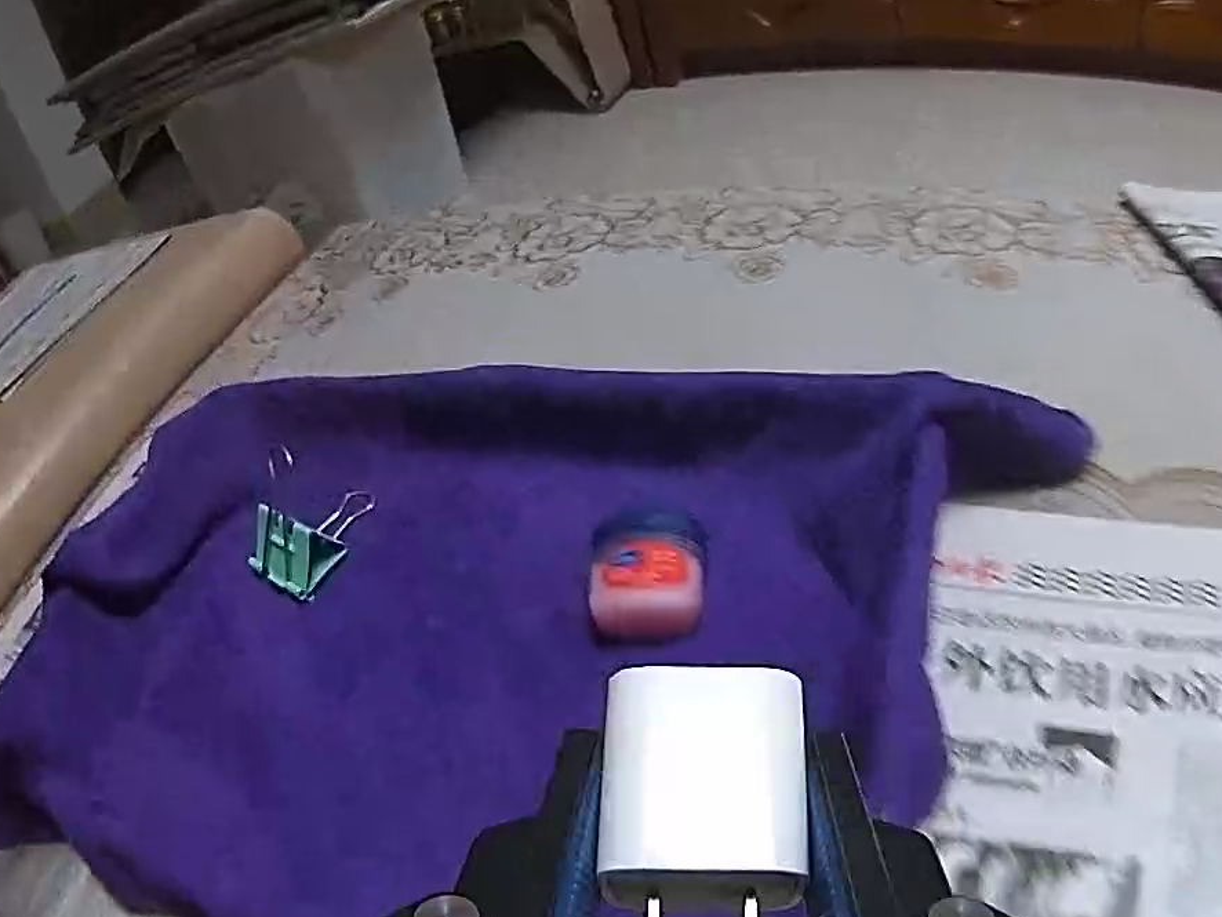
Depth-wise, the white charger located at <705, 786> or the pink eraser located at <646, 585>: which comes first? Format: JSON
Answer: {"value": "white charger"}
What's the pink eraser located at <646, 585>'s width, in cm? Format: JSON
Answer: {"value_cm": 3.4}
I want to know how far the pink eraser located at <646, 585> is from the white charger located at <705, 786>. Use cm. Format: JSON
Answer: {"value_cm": 14.6}
